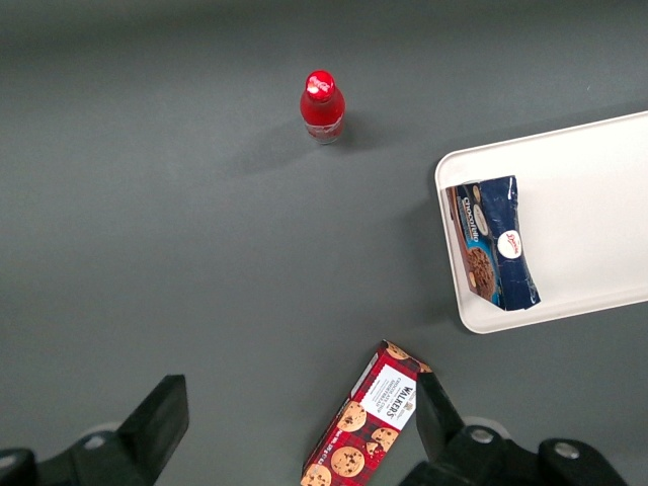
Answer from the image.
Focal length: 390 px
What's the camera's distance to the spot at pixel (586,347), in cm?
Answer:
58.0
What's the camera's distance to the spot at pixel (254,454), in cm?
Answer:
60.2
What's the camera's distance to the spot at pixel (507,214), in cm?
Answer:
44.0
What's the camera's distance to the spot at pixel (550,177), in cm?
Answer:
55.5
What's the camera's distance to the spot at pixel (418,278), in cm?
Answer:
57.4
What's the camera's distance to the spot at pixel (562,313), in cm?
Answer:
57.4
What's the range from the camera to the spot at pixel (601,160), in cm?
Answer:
55.2
